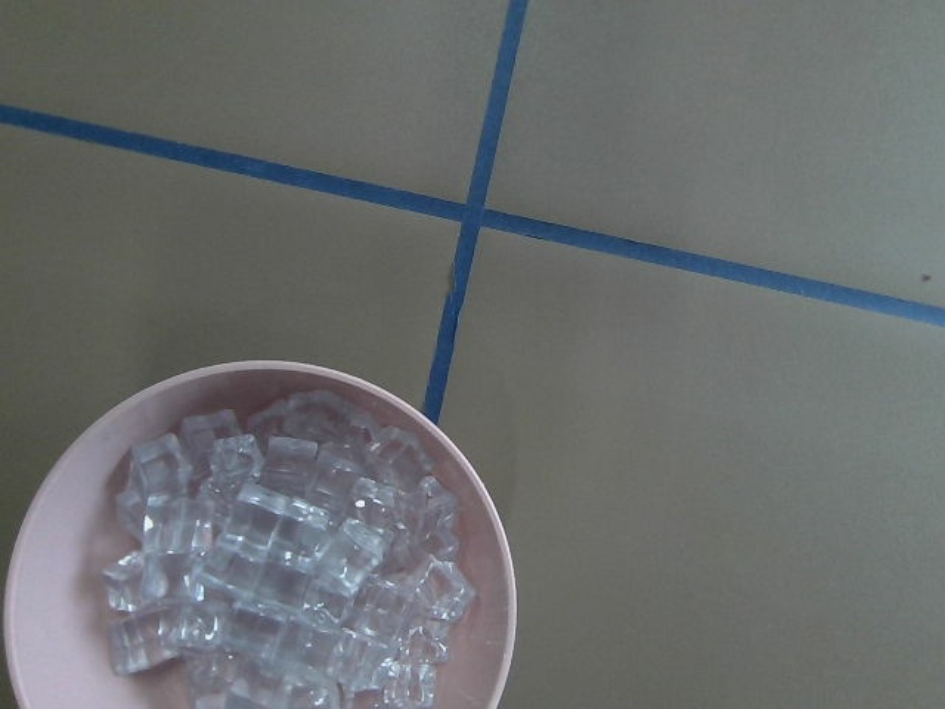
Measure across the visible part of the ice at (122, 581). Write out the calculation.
Actual size ≈ 2.3 cm
Edges: (122, 559), (122, 610)
Size in the image = 610 − 559 = 51 px
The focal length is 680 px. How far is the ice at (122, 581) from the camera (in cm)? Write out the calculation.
Depth = focal length × actual size ÷ size in the image = 680 × 2.3 ÷ 51 = 30.7 cm
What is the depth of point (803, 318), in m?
0.39
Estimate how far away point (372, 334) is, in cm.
37.5
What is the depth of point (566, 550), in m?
0.38
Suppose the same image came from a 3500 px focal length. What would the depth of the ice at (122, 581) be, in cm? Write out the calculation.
Depth = focal length × actual size ÷ size in the image = 3500 × 2.3 ÷ 51 = 157.8 cm
